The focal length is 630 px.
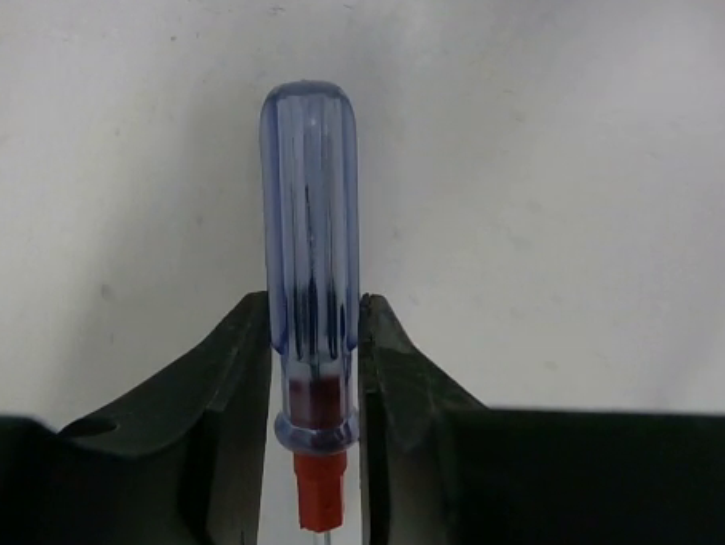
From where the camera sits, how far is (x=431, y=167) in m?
0.172

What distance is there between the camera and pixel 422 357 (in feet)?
0.345

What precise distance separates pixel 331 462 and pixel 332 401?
16 millimetres

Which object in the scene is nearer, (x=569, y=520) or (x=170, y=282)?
(x=569, y=520)

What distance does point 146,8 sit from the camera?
0.152 meters

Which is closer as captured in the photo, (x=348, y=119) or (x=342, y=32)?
(x=348, y=119)

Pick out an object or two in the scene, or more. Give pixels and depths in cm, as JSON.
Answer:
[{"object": "thin blue-and-red-handled screwdriver", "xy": [312, 250], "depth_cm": 12.9}]

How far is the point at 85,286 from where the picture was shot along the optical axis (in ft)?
0.585

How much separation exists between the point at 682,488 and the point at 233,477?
0.259 feet

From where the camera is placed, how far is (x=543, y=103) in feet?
0.550

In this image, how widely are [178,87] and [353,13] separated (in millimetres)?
50

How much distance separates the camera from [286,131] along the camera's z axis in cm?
12.5

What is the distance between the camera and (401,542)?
0.203 feet

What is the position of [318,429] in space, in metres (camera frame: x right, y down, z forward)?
(-0.009, 0.033, 0.133)

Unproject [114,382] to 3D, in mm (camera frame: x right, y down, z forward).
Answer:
(-76, 34, 190)

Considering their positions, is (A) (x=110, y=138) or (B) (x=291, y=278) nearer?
(B) (x=291, y=278)

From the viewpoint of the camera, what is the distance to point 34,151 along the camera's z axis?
163 millimetres

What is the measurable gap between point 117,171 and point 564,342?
0.141m
